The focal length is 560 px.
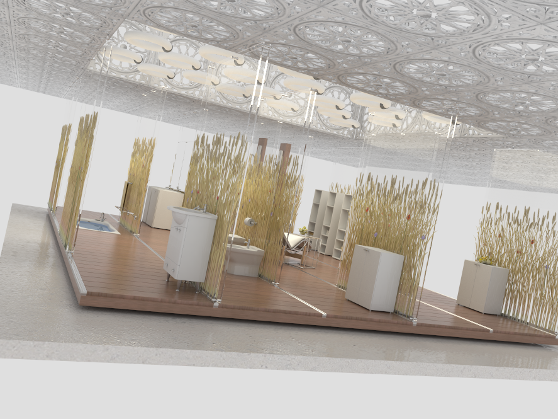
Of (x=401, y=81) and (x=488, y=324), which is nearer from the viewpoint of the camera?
(x=401, y=81)

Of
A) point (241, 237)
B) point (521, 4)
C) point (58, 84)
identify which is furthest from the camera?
point (58, 84)

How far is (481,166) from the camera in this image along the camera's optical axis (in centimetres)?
1341

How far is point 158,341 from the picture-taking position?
4.50 meters

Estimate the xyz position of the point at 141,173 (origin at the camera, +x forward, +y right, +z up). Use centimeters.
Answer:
(982, -240, 63)

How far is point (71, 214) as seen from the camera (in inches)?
269

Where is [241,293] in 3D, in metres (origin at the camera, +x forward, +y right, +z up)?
(6.32, -0.42, -0.94)

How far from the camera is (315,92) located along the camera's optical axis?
7.20 metres

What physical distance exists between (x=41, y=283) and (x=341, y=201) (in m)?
8.25

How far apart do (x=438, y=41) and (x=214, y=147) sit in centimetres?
266

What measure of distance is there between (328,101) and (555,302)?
506cm

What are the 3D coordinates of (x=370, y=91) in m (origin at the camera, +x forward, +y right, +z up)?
(7.57, 1.24, 1.61)

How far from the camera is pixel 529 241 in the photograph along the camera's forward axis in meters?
8.25

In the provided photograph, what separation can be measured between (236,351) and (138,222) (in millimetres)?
5444

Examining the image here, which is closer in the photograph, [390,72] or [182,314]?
[182,314]

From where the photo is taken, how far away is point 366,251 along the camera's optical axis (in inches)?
276

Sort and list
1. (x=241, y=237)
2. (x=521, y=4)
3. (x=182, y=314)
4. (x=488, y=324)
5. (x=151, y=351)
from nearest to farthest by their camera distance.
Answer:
(x=521, y=4) → (x=151, y=351) → (x=182, y=314) → (x=488, y=324) → (x=241, y=237)

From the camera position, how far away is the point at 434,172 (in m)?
6.64

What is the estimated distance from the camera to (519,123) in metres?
7.69

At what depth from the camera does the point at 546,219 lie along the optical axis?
8044 mm

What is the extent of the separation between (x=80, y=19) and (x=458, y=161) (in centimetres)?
955

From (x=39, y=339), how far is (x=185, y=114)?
30.6 ft

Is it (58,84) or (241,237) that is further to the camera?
(58,84)
